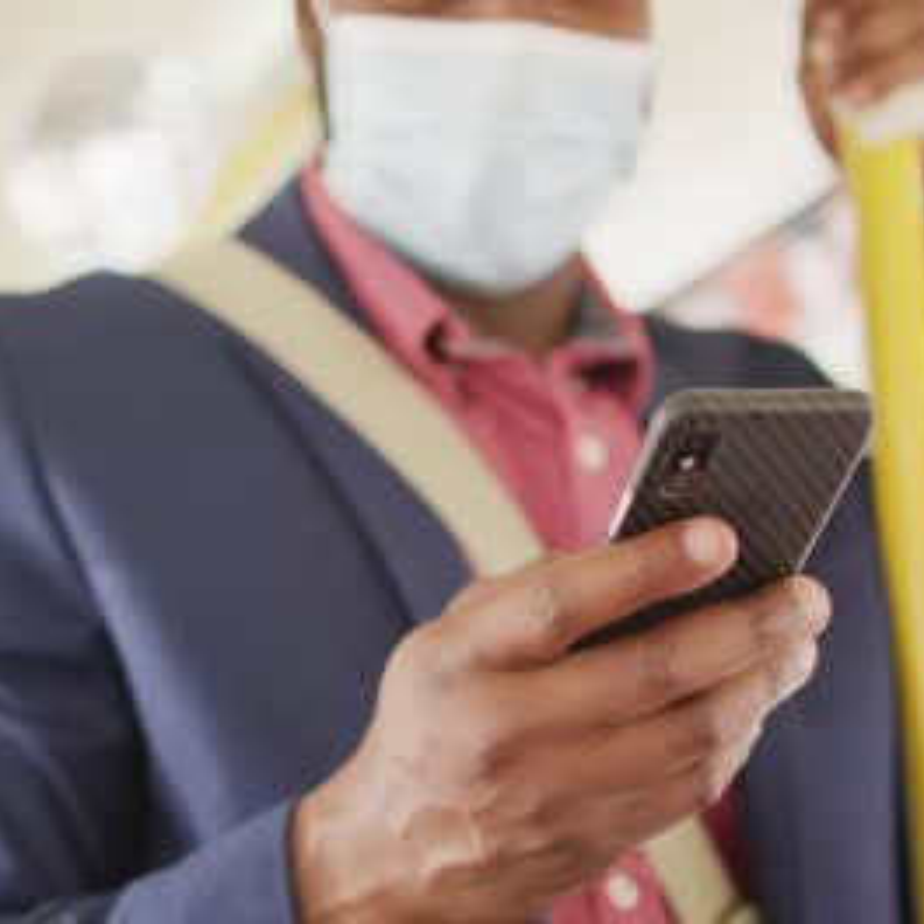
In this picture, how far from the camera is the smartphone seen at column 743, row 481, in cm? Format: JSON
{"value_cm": 83.1}
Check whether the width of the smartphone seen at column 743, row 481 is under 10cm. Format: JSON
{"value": true}
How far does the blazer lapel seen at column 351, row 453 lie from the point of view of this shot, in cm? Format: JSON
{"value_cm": 103.2}
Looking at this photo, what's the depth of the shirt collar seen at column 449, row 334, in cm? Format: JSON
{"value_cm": 109.9}
